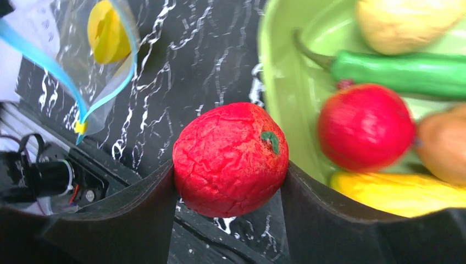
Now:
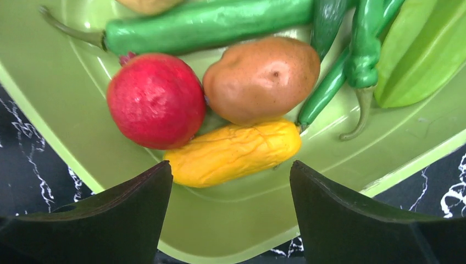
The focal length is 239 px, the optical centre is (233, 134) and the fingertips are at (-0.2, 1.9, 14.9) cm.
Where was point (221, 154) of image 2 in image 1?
[407, 199]
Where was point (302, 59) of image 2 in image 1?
out of view
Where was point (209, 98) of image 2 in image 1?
[425, 141]
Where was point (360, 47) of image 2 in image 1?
out of view
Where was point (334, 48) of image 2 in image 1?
out of view
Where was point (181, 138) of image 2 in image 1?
[370, 167]
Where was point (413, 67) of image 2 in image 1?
out of view
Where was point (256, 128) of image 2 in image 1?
[459, 190]
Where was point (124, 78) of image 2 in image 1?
[353, 97]
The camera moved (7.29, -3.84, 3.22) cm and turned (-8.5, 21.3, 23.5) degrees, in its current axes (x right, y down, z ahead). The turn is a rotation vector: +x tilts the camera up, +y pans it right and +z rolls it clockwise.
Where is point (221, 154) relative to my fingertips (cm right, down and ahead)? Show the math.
Match in image 1: (407, 199)
Lens distortion: small
Without the rotation = (407, 199) rotated by (8.5, -21.3, -23.5) degrees = (299, 110)
Shift in x = 299 - 221 = 78 px
Pixels from centre = 299 - 233 = 66 px
Depth = (focal length * move right - pixels from centre * move ahead) / shift = (239 * 7.29 - 66 * 3.22) / 78 = (1742.31 - 212.52) / 78 = 1529.79 / 78 = 19.6 cm
Right of the camera = (x - centre x) * depth / focal length = (221 - 233) * 19.6 / 239 = -1.0 cm
Down from the camera = (y - centre y) * depth / focal length = (154 - 134) * 19.6 / 239 = 1.6 cm
Offset = (right, down, depth) - fingertips = (-1.0, 1.6, 19.6) - (-0.2, 1.9, 14.9) = (-0.8, -0.3, 4.7) cm
Between the fingers? no
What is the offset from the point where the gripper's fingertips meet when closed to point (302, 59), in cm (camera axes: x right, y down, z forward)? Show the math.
Match in image 1: out of view, so can't triangulate
Estimated depth: about 16.2 cm
Right of the camera = (x - centre x) * depth / focal length = (302 - 233) * 16.2 / 239 = 4.7 cm
Down from the camera = (y - centre y) * depth / focal length = (59 - 134) * 16.2 / 239 = -5.1 cm
Offset = (right, down, depth) - fingertips = (4.7, -5.1, 16.2) - (-0.2, 1.9, 14.9) = (4.9, -7.0, 1.3) cm
Between the fingers? no
